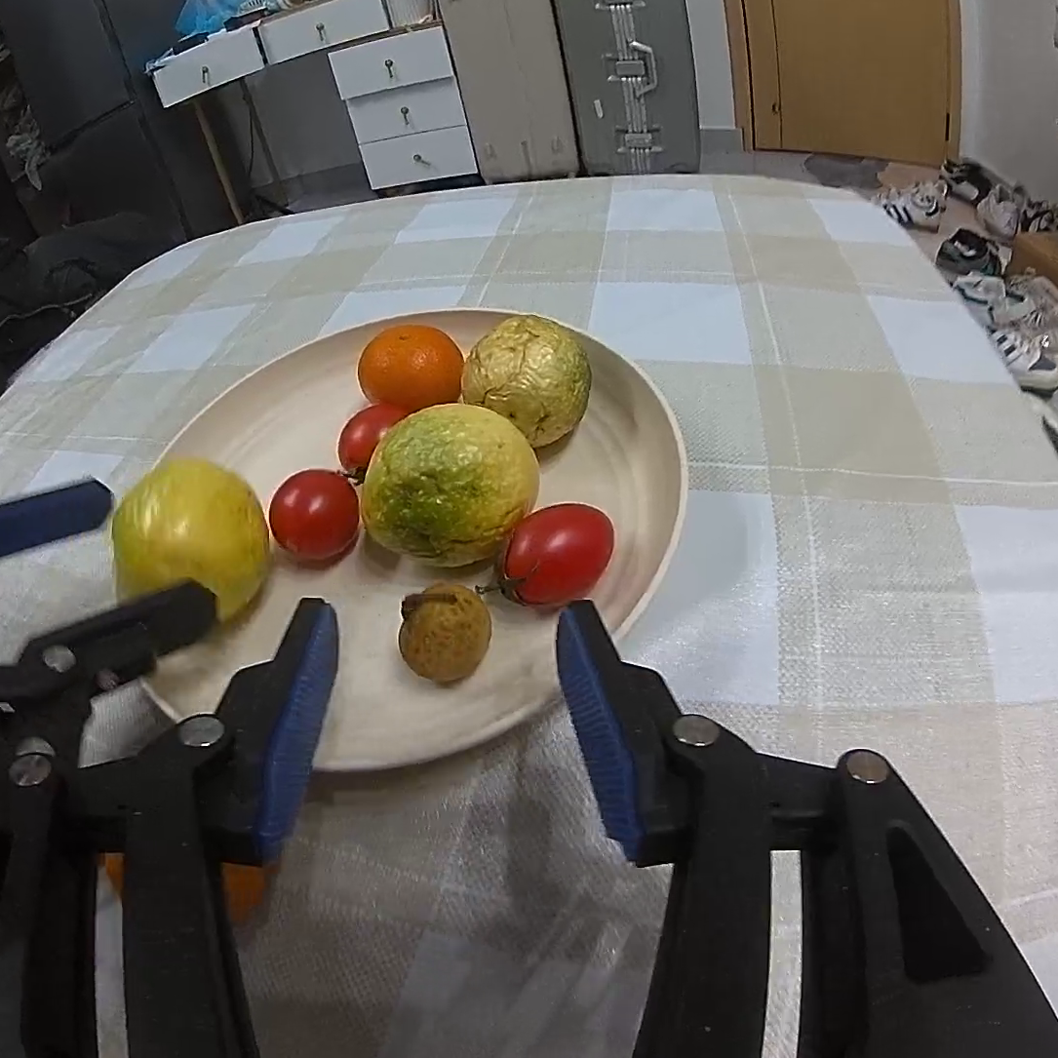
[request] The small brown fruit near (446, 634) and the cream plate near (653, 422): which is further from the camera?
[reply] the cream plate
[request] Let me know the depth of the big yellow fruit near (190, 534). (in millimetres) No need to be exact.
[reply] 155 mm
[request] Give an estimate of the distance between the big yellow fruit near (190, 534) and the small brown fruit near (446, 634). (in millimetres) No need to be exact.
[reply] 75 mm
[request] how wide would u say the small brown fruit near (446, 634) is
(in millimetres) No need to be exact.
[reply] 24 mm
